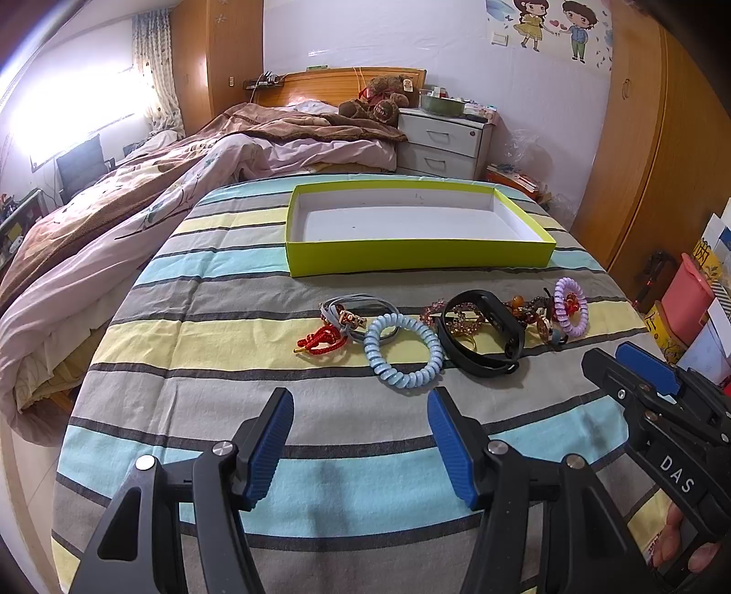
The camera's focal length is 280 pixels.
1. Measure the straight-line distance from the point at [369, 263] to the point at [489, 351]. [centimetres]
12.1
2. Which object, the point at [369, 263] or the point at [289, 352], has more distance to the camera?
point at [369, 263]
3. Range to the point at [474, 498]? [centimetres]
6.1
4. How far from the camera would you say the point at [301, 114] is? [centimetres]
111.0
